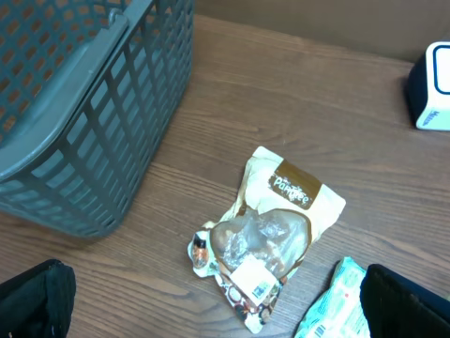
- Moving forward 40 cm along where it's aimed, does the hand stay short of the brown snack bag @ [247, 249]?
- No.
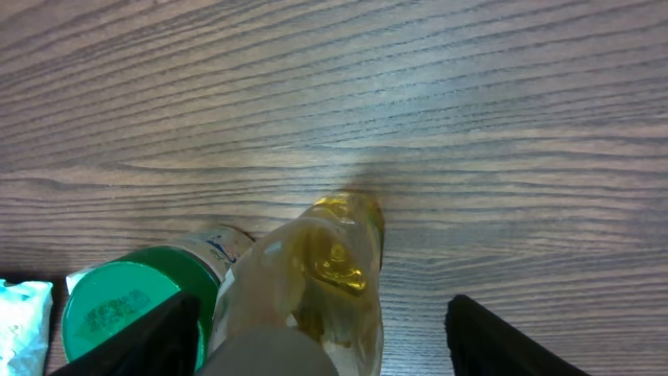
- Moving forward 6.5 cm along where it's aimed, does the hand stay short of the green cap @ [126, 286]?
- No.
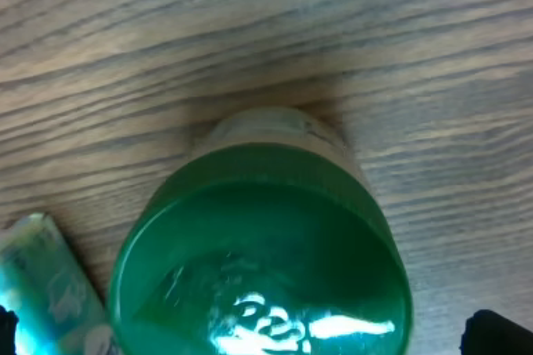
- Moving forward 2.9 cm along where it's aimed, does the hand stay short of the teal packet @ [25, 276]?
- Yes.
